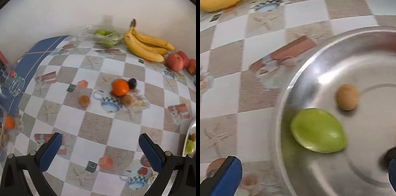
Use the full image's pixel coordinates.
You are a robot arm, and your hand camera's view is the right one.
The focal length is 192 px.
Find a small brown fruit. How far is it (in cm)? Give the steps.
Pixel: (347, 96)
Endpoints: (346, 84), (346, 111)
Size in the image = 111 - 84 = 27 px
True size ≈ 2.8 cm
Depth = focal length · true size / size in the image = 192 · 2.8 / 27 = 19.9 cm
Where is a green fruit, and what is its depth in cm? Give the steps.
Pixel: (318, 130)
Endpoints: (290, 124), (345, 136)
Size in the image = √((345 - 290)² + (136 - 124)²) = 56 px
True size ≈ 5.2 cm
Depth = focal length · true size / size in the image = 192 · 5.2 / 56 = 17.8 cm
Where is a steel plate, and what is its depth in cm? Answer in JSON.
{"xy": [377, 47], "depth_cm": 21.3}
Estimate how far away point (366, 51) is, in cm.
21.6
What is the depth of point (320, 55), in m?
0.203
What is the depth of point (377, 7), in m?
0.262
